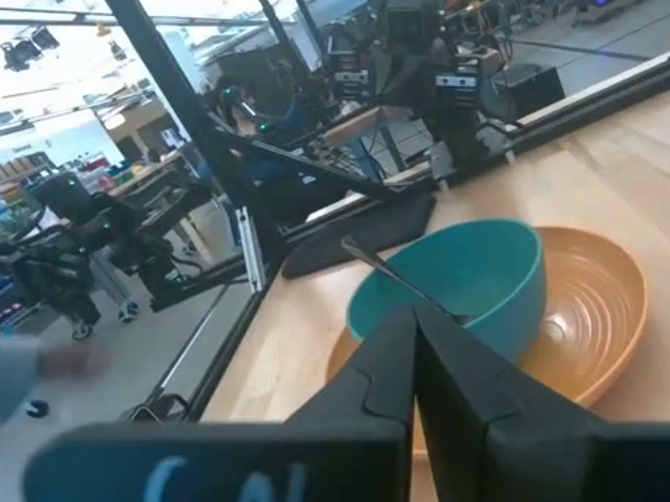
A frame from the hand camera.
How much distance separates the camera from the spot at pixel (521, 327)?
about 0.29 meters

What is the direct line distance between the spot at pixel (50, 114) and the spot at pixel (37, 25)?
about 0.82 meters

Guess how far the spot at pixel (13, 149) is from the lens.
about 4.63 meters

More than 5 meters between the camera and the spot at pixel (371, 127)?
no

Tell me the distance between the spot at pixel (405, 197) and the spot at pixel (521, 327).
about 0.50 meters

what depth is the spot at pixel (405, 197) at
about 0.77 meters

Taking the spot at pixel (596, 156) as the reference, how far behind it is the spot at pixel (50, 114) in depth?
about 4.20 meters

